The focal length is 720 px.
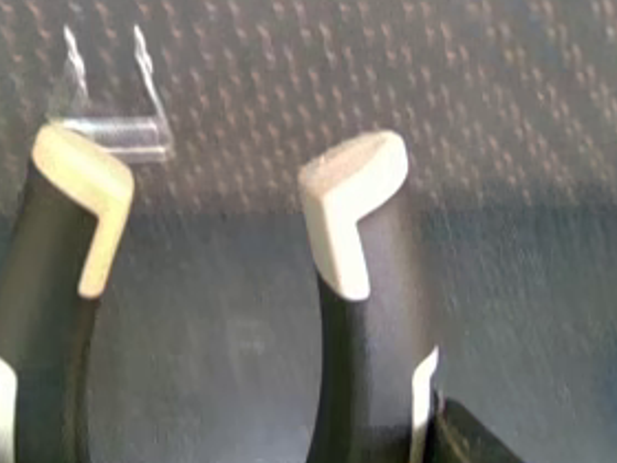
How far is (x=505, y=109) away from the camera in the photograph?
340mm

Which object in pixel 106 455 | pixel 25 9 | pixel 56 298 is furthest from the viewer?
pixel 106 455

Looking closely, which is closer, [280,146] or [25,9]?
[25,9]

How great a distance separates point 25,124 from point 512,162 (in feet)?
0.778

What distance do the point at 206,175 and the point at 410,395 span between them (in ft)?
0.898

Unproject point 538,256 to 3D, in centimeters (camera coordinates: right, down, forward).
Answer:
(12.6, 1.3, 42.9)

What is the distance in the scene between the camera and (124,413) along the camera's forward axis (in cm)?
34.6

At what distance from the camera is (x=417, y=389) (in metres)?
0.092

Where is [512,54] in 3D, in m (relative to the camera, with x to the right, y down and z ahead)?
(0.083, -0.074, 0.311)

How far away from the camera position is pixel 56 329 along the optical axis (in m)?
0.080

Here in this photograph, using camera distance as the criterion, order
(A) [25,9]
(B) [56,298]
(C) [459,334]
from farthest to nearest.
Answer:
(C) [459,334] > (A) [25,9] > (B) [56,298]

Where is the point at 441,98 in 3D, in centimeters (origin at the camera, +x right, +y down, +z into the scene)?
(5.7, -6.0, 32.8)

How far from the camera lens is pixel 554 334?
412 mm

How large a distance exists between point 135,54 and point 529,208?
24.0 cm

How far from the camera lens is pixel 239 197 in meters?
0.374

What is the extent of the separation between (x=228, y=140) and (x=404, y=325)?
0.254 metres

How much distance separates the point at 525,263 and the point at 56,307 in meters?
0.376

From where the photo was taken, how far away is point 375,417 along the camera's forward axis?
91mm

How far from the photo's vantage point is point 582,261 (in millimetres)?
434

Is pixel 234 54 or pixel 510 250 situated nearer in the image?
pixel 234 54

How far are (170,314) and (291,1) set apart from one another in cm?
17.8

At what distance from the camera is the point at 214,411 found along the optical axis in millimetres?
356

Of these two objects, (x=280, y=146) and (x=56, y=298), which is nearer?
(x=56, y=298)
